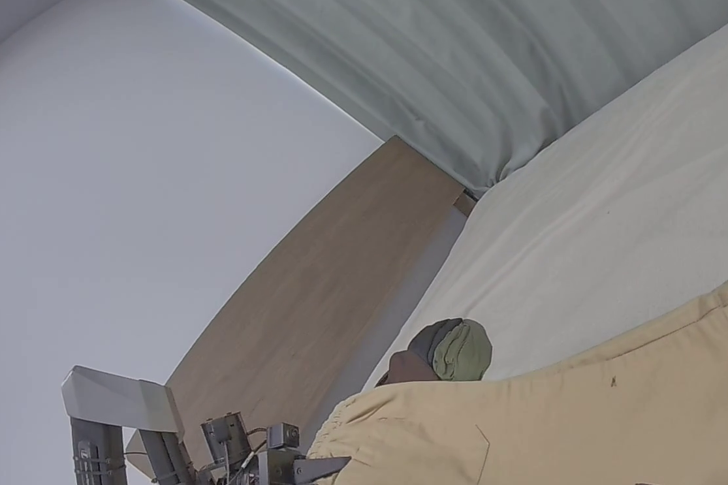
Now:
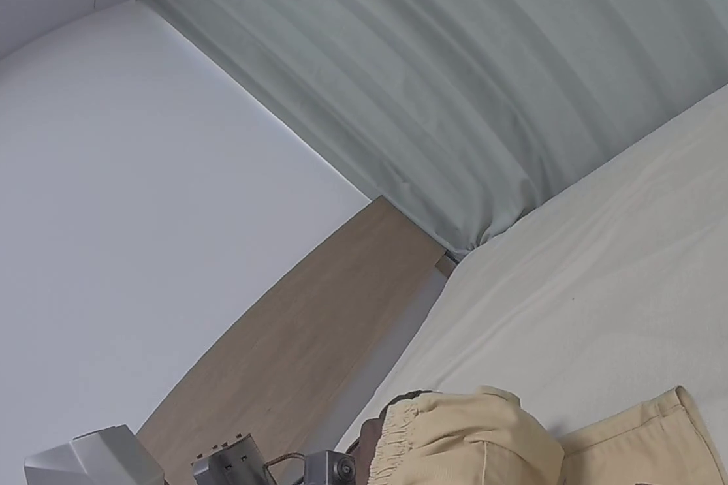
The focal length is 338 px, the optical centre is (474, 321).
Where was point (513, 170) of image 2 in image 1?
[532, 99]
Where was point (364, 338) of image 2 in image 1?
[386, 278]
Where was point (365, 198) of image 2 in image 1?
[378, 139]
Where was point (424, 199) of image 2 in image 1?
[440, 136]
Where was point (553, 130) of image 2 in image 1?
[573, 56]
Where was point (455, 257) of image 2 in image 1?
[474, 194]
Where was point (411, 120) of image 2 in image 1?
[422, 54]
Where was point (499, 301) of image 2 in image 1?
[526, 227]
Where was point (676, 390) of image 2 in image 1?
out of view
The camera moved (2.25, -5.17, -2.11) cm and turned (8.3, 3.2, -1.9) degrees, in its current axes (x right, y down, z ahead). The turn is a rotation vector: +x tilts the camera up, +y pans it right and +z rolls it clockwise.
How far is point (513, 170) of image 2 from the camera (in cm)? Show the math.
Match in image 1: (532, 99)
Lens distortion: too large to triangulate
Depth by eye ~ 116.2 cm
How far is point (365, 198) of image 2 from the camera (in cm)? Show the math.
Match in image 1: (378, 139)
Lens distortion: too large to triangulate
Depth by eye ~ 144.8 cm
